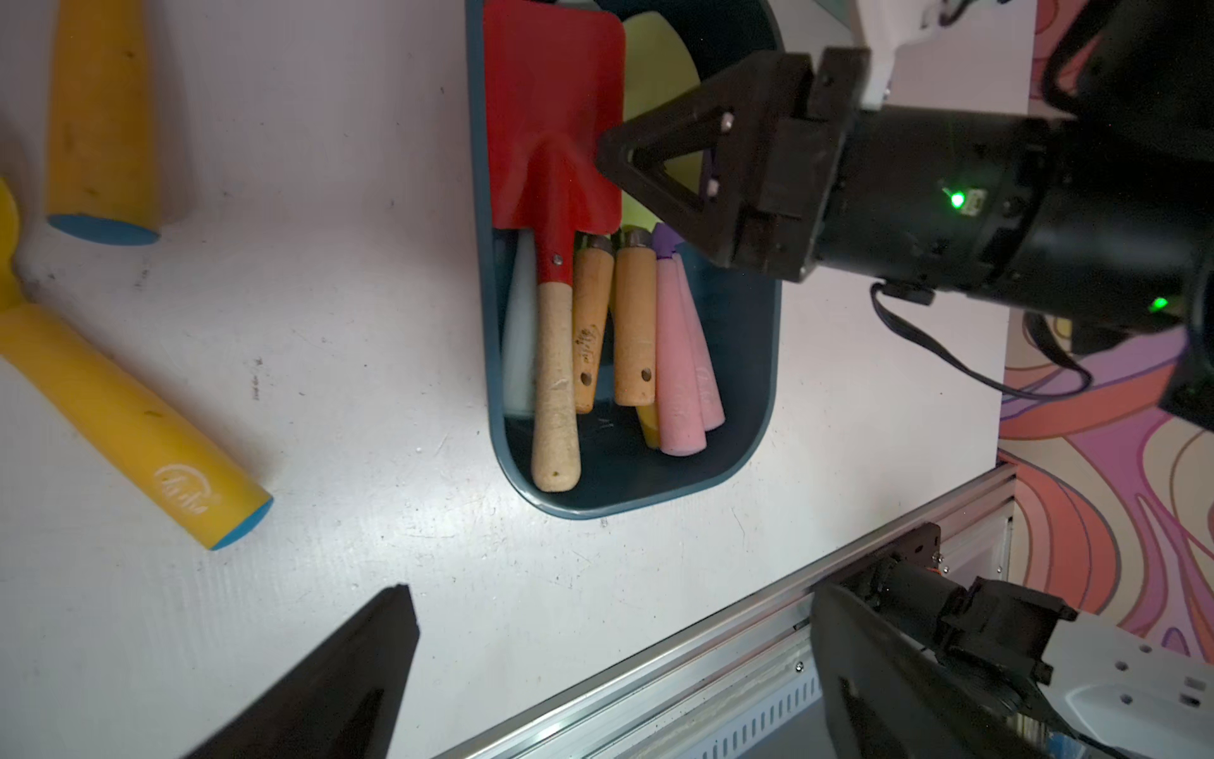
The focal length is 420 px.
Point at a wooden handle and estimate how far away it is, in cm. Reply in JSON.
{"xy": [554, 446], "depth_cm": 18.7}
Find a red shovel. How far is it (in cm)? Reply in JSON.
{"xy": [554, 51], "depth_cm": 18.8}
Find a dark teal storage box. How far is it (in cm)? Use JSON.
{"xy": [630, 475], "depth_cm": 22.6}
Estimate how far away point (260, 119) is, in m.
0.177
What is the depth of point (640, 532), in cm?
29.5
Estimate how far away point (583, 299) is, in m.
0.214
